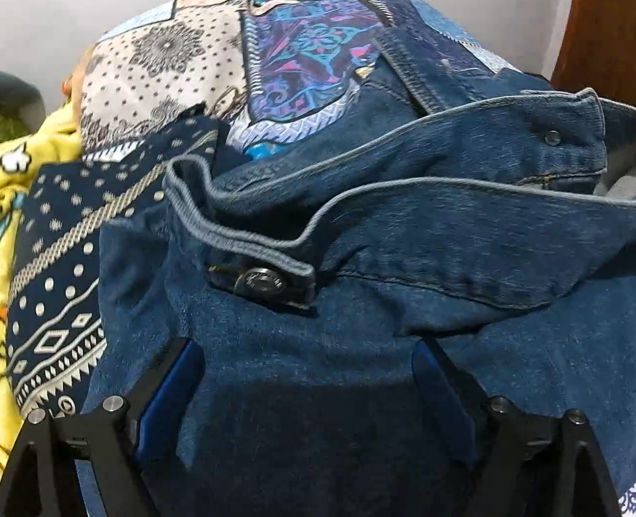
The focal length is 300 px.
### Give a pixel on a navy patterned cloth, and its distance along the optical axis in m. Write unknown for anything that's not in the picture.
[74, 260], 0.150 m

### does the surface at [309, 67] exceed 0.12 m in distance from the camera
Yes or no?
yes

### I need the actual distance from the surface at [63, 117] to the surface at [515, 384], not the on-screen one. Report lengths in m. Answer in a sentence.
Measured point to point, the surface at [63, 117] and the surface at [515, 384] are 0.472 m apart.

